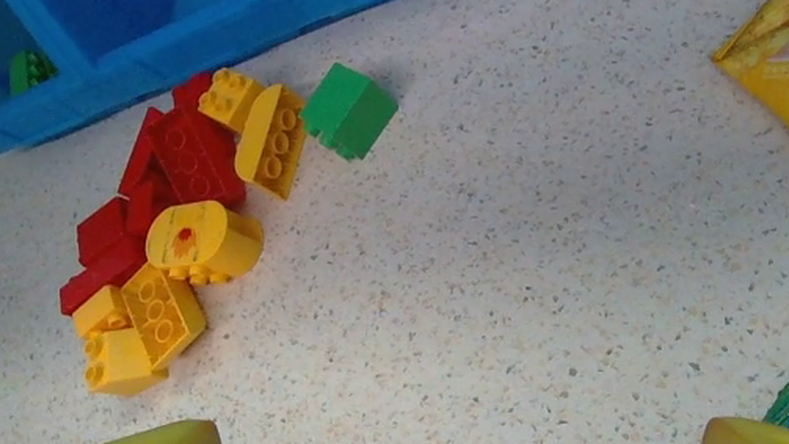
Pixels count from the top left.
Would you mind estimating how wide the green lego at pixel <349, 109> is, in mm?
43 millimeters
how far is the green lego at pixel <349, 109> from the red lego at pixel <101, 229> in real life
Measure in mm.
188 millimeters
